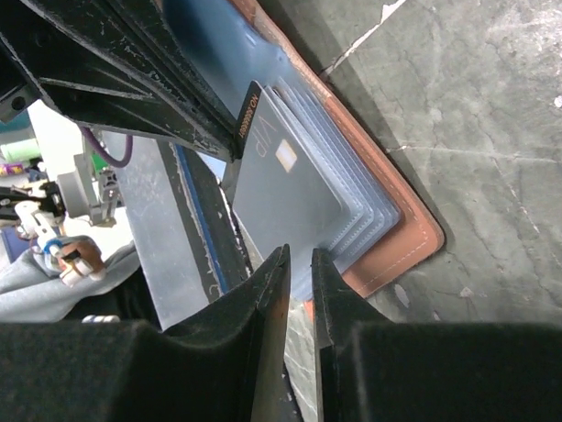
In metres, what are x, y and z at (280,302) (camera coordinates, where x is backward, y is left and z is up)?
(-0.105, 0.000, -0.024)

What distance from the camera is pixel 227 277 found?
1.020 feet

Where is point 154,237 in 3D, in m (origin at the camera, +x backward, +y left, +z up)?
(-0.533, 0.163, -0.034)

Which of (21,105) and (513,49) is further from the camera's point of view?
(21,105)

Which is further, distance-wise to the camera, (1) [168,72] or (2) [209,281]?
(2) [209,281]

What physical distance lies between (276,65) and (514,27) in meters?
0.085

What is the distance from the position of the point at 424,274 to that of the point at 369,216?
0.090 ft

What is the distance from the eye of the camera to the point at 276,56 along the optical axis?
0.149 m

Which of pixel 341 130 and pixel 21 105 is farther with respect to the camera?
pixel 21 105

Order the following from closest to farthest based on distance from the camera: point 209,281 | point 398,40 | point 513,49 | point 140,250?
point 513,49 → point 398,40 → point 209,281 → point 140,250

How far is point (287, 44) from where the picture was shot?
147 millimetres

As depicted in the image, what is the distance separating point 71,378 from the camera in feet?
0.105

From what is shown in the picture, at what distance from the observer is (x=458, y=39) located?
9.4 cm

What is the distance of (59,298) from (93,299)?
0.280 ft

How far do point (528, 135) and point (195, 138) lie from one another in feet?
0.404

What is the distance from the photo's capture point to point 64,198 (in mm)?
958

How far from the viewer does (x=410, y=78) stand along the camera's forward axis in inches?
4.35

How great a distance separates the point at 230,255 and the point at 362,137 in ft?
0.602

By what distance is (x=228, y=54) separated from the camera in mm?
162

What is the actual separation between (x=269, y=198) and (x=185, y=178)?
176 mm

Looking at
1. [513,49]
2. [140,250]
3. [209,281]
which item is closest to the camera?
[513,49]

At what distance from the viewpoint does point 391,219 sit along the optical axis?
0.122 m

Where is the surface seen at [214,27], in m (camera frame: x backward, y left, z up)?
(-0.164, 0.027, 0.075)
